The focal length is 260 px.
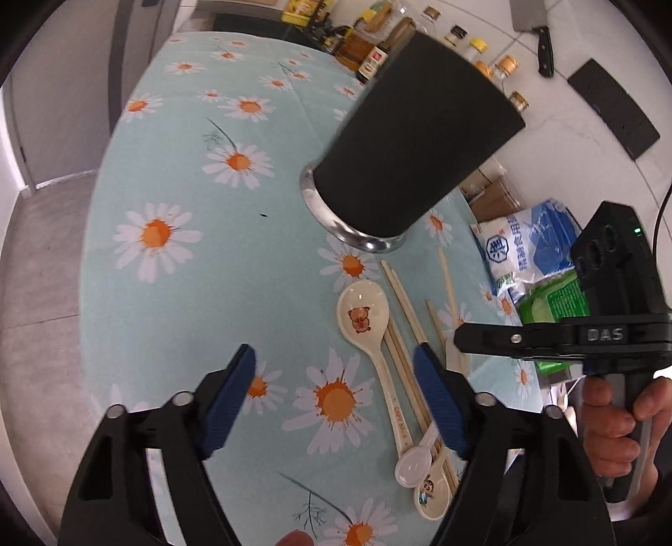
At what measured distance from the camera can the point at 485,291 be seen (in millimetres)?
296

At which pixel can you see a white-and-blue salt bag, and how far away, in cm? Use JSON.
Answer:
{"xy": [524, 243], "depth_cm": 29.9}

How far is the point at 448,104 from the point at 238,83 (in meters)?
0.289

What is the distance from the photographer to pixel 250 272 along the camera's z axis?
0.163m

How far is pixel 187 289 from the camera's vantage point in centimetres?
13.8

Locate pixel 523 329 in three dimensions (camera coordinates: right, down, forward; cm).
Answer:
(10.7, 2.8, 12.0)

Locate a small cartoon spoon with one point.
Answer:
(428, 496)

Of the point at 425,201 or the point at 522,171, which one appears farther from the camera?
the point at 522,171

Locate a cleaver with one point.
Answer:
(533, 28)

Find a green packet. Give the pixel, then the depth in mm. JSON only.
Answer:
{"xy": [554, 302], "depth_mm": 282}

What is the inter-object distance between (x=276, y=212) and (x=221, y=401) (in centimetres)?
15.2

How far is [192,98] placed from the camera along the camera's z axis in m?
0.205

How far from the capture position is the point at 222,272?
0.154 metres

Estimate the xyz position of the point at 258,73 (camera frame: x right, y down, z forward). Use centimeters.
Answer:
(-11.9, -31.3, 28.5)

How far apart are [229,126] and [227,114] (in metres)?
0.025

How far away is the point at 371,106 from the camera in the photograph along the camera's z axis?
14.1 centimetres

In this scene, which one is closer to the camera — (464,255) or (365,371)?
(365,371)

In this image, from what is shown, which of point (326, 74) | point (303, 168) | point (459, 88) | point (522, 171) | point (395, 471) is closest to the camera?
point (459, 88)

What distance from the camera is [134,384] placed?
3.93 inches

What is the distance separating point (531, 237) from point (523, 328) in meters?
0.259

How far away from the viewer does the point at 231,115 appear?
218mm
